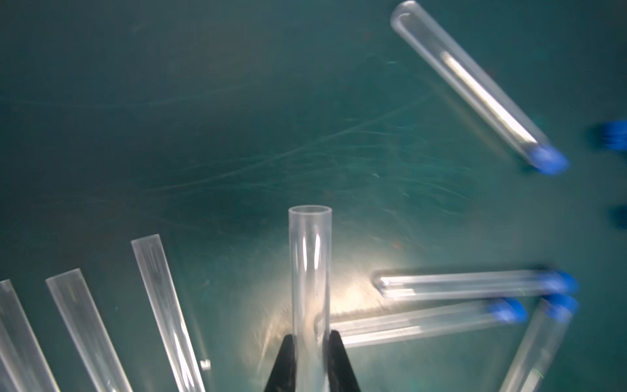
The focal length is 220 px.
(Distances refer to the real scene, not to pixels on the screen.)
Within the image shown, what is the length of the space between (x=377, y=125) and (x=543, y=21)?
14.3 cm

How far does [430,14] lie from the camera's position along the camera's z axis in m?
0.151

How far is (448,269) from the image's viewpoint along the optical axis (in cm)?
17.6

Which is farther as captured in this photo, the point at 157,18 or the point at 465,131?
the point at 465,131

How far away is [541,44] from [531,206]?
0.114 meters

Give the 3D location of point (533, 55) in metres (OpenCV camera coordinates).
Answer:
(0.166, -0.105, 0.163)

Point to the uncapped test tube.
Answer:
(309, 265)

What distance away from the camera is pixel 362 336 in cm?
17.4

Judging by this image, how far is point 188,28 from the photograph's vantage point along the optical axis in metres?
0.137

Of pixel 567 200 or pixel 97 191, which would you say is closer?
pixel 97 191

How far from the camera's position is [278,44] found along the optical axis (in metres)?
0.143

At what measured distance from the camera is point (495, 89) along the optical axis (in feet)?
0.532

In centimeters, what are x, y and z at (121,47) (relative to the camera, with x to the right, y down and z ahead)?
(-11.6, -9.1, 13.4)

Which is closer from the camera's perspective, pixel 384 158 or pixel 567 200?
pixel 384 158

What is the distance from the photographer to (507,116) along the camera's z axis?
0.165 meters

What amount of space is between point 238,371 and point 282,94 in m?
0.192

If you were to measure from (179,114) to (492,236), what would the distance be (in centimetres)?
24.8

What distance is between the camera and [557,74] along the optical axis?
167mm
